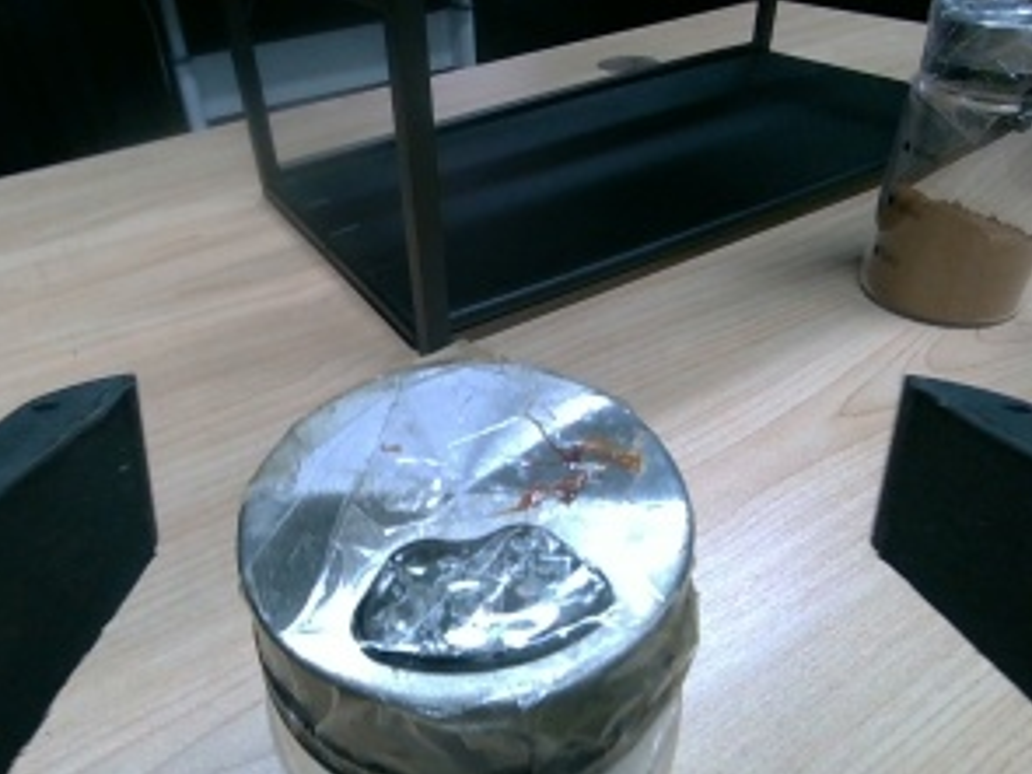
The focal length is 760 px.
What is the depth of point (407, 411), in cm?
10.1
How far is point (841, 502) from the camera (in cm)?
19.7
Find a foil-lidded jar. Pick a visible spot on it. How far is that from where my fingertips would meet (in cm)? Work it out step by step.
Where the fingertips would meet: at (498, 412), depth ≈ 11.4 cm
Foil-lidded jar: at (463, 548), depth ≈ 8.3 cm
Forward = object depth − fingertip depth = 8.3 − 11.4 = -3.1 cm
Right of the fingertips ≈ -0.6 cm
Down from the fingertips ≈ 1.3 cm
Total distance = √(forward² + right² + down²) = √((-3.1)² + (-0.6)² + 1.3²) = 3.4 cm
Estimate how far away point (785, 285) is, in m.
0.28
